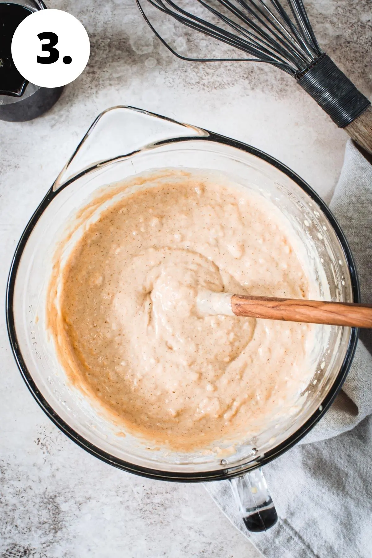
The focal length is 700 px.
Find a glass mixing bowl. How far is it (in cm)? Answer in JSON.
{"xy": [33, 270], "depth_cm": 45.0}
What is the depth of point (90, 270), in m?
0.474
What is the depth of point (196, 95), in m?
0.509
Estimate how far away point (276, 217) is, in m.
0.481
